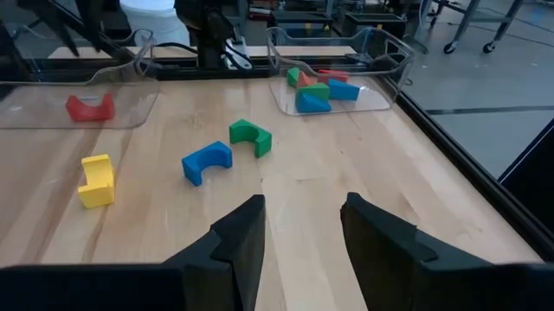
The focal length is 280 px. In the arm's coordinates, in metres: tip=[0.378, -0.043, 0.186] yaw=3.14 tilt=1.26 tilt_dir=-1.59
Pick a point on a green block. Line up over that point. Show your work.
Green block: at (245, 132)
Going straight down, the gripper lands: below the image
Gap right in the image ~ -0.055 m
Gap up in the image ~ 0.285 m
Image right, in the arm's axes = (cos(yaw), sin(yaw)) = (cos(3.14), sin(3.14)) = (-1.000, 0.002)
Image up, in the arm's axes = (-sin(yaw), cos(yaw)) = (-0.002, -1.000)
Move = gap right * image right + gap up * image up = -0.055 * (-1.000, 0.002) + 0.285 * (-0.002, -1.000) = (0.054, -0.285) m
Goal = tip + move = (0.378, -0.043) + (0.054, -0.285) = (0.432, -0.328) m
Length of the move = sqrt(0.054**2 + (-0.285)**2) = 0.290 m
Lined up before the move (within 0.02 m)? 0.290 >= 0.02, so no
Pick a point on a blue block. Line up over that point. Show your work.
Blue block: at (214, 155)
Going straight down, the gripper lands: below the image
Gap right in the image ~ -0.092 m
Gap up in the image ~ 0.225 m
Image right, in the arm's axes = (cos(yaw), sin(yaw)) = (cos(3.14), sin(3.14)) = (-1.000, 0.002)
Image up, in the arm's axes = (-sin(yaw), cos(yaw)) = (-0.002, -1.000)
Move = gap right * image right + gap up * image up = -0.092 * (-1.000, 0.002) + 0.225 * (-0.002, -1.000) = (0.092, -0.225) m
Goal = tip + move = (0.378, -0.043) + (0.092, -0.225) = (0.470, -0.268) m
Length of the move = sqrt(0.092**2 + (-0.225)**2) = 0.243 m
Lined up before the move (within 0.02 m)? 0.243 >= 0.02, so no
